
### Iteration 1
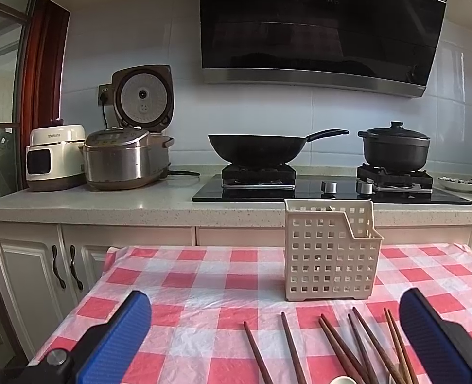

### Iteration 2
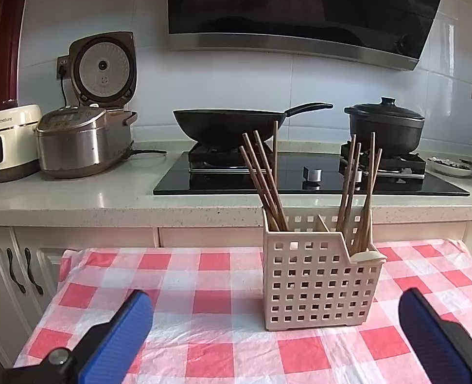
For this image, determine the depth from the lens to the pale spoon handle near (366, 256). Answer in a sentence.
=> It's roughly 31.7 cm from the lens.
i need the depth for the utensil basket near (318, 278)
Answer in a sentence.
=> It's about 33.1 cm away.
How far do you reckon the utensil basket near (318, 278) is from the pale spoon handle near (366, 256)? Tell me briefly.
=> Roughly 6.3 cm in a straight line.
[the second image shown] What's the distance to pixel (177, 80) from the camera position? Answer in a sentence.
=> I'd say 103.1 cm.
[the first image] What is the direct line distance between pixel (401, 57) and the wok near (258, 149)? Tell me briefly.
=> Roughly 70.1 cm in a straight line.
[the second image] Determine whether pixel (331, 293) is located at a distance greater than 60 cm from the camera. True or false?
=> false
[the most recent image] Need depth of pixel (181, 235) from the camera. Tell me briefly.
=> Approximately 57.3 cm.
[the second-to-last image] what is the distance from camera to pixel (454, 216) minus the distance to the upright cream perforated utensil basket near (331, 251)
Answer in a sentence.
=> My estimate is 19.8 cm.
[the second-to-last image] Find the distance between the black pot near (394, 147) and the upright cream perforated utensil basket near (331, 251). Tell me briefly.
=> roughly 56.8 cm
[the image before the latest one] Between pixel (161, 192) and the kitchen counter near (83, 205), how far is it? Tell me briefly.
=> About 23.1 cm.
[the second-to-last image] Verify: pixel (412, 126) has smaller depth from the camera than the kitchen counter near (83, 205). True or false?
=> false
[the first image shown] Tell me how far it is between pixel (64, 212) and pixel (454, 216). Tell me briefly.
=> roughly 99.3 cm
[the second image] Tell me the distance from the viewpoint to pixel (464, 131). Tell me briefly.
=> About 109.9 cm.
